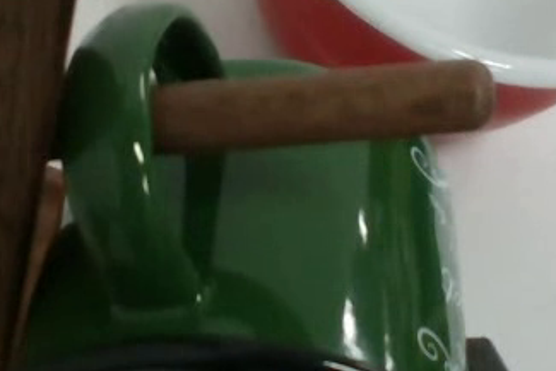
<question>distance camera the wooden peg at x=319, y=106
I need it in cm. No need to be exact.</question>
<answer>about 14 cm</answer>
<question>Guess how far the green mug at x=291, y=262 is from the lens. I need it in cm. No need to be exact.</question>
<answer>about 15 cm</answer>
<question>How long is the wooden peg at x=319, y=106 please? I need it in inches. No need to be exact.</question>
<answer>about 2 in</answer>
